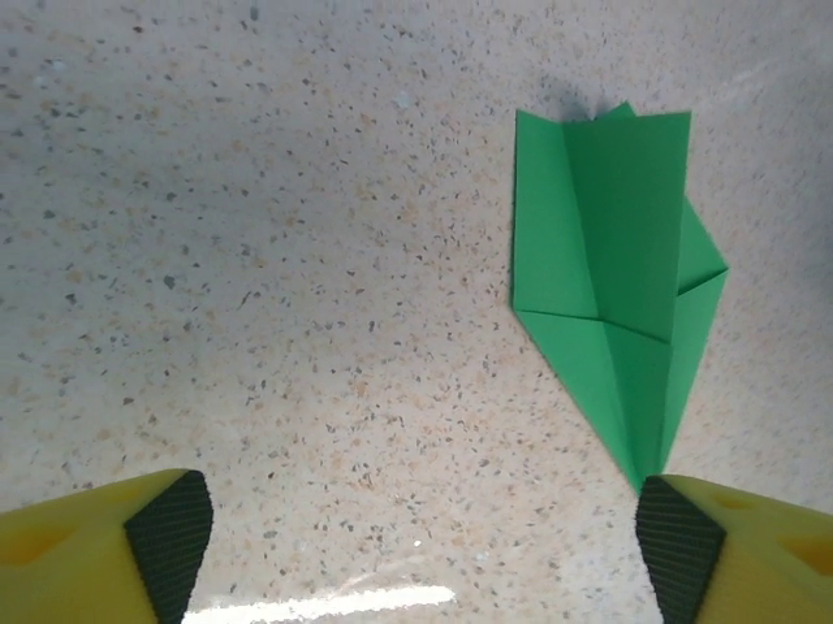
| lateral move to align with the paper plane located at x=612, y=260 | Right: 8.9cm. |
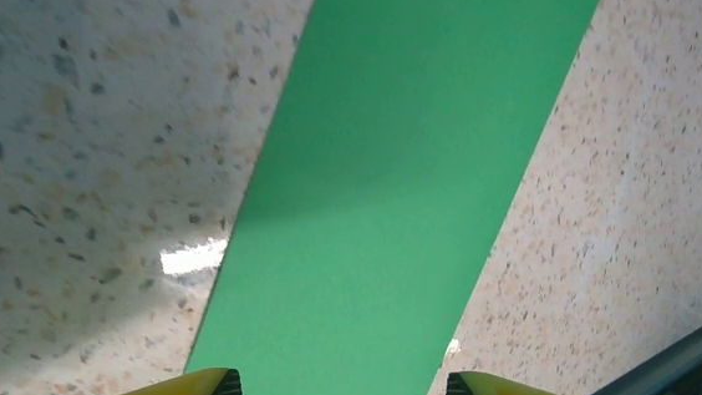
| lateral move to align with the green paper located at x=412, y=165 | Right: 1.9cm. |
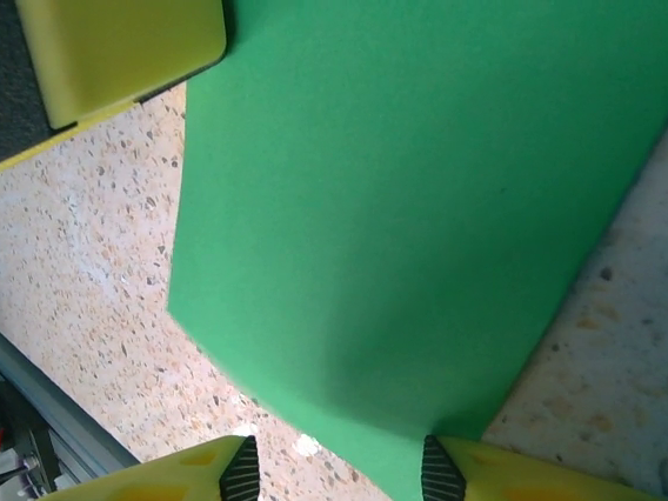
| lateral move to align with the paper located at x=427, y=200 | Right: 1.4cm. |
